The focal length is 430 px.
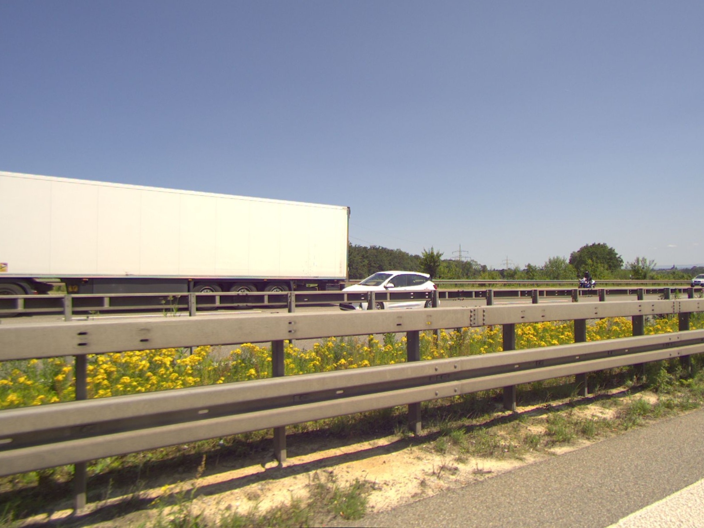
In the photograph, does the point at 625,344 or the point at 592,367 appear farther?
the point at 625,344

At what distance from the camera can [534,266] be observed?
5491cm

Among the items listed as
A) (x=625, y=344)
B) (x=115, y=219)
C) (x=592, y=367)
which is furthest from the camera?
(x=115, y=219)

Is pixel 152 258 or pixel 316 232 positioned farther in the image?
pixel 316 232

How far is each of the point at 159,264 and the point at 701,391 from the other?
45.8 ft

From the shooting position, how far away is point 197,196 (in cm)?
1485

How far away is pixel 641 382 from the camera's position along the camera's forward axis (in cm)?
575

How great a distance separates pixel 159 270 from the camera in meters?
14.2

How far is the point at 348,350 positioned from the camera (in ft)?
19.8

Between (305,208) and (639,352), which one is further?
(305,208)

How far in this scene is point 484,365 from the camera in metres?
4.02

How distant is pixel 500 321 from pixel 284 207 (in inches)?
513

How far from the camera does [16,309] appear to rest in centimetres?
451

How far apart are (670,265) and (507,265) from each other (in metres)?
39.3

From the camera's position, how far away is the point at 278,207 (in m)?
16.4

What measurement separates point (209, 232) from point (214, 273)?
138 centimetres

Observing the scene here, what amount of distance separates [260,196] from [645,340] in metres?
13.1

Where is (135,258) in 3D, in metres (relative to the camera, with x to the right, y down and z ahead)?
(-7.01, -0.17, 13.87)

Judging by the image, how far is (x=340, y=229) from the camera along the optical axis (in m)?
17.8

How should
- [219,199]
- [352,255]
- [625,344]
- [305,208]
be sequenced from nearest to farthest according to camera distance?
[625,344], [219,199], [305,208], [352,255]

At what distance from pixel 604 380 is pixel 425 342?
2407 mm

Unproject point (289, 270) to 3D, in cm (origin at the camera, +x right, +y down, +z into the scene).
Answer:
(-244, 24, 1667)

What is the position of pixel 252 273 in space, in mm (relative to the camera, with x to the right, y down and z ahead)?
(-3687, 333, 15879)
